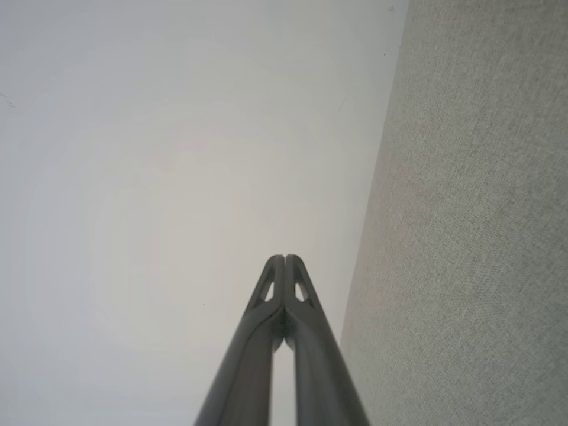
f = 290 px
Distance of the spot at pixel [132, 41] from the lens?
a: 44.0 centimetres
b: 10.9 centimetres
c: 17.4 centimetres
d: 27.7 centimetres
a: 44.0 centimetres
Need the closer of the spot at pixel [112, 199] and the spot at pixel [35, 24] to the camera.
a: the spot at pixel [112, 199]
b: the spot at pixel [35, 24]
b: the spot at pixel [35, 24]
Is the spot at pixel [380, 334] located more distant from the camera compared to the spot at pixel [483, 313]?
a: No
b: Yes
b: Yes
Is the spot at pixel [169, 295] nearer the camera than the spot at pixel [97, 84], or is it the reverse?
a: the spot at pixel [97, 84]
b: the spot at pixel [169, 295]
a: the spot at pixel [97, 84]
